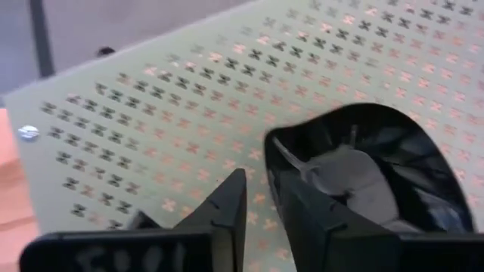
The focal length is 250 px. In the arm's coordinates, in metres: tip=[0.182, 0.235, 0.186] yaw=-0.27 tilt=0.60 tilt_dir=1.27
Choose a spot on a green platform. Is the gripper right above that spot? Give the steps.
Green platform: at (151, 113)
Going straight down, the gripper lands at: (261, 184)
Offset right in the image ≈ -0.064 m
Offset up in the image ≈ 0.041 m
Image right, in the arm's axes = (cos(yaw), sin(yaw)) = (cos(-0.27), sin(-0.27)) = (0.964, -0.267)
Image up, in the arm's axes = (-sin(yaw), cos(yaw)) = (0.267, 0.964)
Move = offset right * image right + offset up * image up = -0.064 * (0.964, -0.267) + 0.041 * (0.267, 0.964) = (-0.051, 0.057) m
New position = tip + move = (0.182, 0.235) + (-0.051, 0.057) = (0.131, 0.292) m
Length of the move = sqrt((-0.051)^2 + 0.057^2) = 0.076 m
Lined up (within 0.02 m)? 0.076 >= 0.02, so no
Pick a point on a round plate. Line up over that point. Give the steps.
Round plate: at (363, 174)
Going straight down, the gripper lands at: (261, 184)
Offset right in the image ≈ 0.056 m
Offset up in the image ≈ 0.005 m
Image right, in the arm's axes = (cos(yaw), sin(yaw)) = (cos(-0.27), sin(-0.27)) = (0.964, -0.267)
Image up, in the arm's axes = (-sin(yaw), cos(yaw)) = (0.267, 0.964)
Move = offset right * image right + offset up * image up = 0.056 * (0.964, -0.267) + 0.005 * (0.267, 0.964) = (0.055, -0.010) m
New position = tip + move = (0.182, 0.235) + (0.055, -0.010) = (0.237, 0.225) m
Length of the move = sqrt(0.055^2 + (-0.010)^2) = 0.056 m
Lined up already (within 0.02 m)? 0.056 >= 0.02, so no
